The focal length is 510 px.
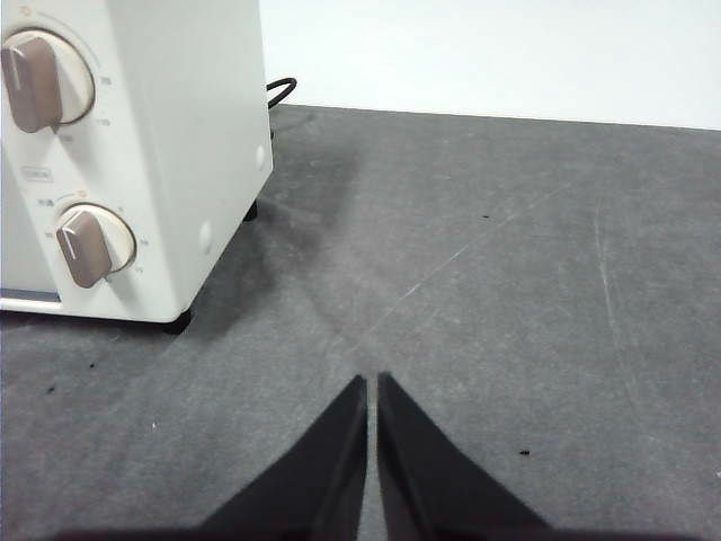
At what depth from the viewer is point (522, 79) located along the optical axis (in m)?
0.653

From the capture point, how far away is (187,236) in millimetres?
269

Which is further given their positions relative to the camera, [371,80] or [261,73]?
[371,80]

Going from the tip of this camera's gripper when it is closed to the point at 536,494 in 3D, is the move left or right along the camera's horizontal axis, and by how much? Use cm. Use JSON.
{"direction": "right", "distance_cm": 7.4}

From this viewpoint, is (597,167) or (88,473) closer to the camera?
(88,473)

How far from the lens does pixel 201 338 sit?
304 mm

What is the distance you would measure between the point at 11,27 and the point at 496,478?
10.84 inches

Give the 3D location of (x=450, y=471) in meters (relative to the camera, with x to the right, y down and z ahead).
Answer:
(0.012, 0.031, 0.078)

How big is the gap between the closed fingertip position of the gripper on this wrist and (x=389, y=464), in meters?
0.025

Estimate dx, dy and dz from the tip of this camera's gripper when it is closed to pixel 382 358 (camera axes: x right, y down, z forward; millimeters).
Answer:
(7, 23, 173)

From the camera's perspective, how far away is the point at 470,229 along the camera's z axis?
0.430 metres

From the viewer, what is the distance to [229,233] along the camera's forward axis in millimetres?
335

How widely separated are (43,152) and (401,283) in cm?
22.3

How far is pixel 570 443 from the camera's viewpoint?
9.93 inches

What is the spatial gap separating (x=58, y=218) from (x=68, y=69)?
0.242 ft

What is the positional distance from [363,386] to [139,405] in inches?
7.42

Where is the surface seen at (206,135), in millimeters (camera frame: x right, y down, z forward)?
(-90, -74, 283)

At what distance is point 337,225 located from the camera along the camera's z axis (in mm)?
424

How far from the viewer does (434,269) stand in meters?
0.377

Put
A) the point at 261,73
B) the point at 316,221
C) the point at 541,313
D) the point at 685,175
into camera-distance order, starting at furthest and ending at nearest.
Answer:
the point at 685,175, the point at 316,221, the point at 261,73, the point at 541,313

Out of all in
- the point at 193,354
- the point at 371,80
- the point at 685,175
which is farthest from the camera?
the point at 371,80

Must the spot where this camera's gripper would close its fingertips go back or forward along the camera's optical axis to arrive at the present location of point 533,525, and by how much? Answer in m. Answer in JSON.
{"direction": "back", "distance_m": 0.057}

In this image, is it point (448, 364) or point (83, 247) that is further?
point (448, 364)

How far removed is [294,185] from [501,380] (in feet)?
0.938

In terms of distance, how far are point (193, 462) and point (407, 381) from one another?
0.380ft

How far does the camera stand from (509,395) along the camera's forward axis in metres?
0.277

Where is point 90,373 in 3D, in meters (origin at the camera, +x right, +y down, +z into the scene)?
(-0.151, 0.057, 0.277)
